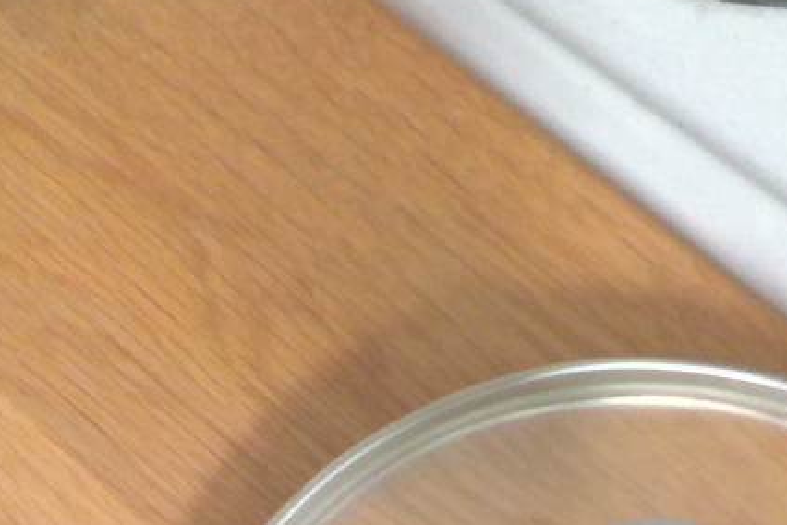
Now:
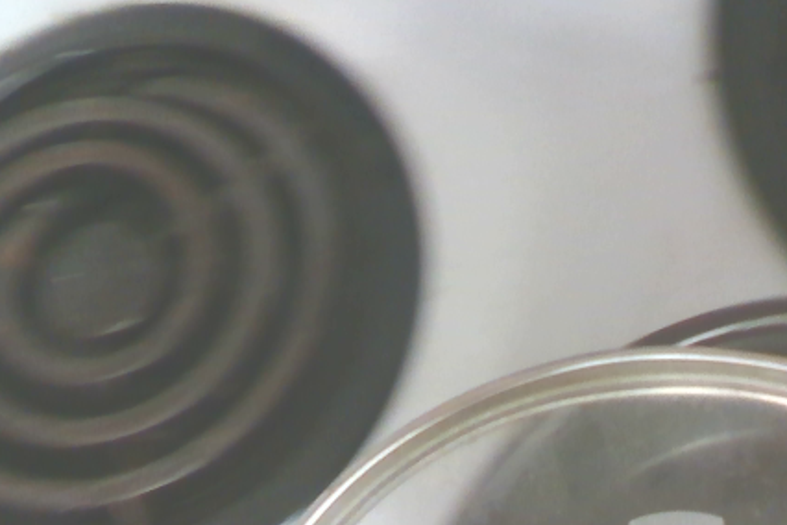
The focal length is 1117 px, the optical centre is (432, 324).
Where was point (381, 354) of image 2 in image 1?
out of view
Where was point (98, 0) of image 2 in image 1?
out of view
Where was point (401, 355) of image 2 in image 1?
out of view
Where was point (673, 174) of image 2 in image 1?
out of view
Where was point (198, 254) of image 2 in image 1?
out of view
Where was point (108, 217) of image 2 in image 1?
out of view
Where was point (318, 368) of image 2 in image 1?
out of view
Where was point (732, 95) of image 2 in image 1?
out of view
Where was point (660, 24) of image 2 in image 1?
out of view
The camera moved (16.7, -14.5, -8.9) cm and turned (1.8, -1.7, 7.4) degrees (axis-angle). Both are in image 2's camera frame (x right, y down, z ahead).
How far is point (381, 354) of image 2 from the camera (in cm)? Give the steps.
In image 1: out of view, so can't triangulate
Estimated depth ~ 33.2 cm
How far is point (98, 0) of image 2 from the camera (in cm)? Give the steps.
In image 1: out of view, so can't triangulate
Estimated depth ~ 38.3 cm
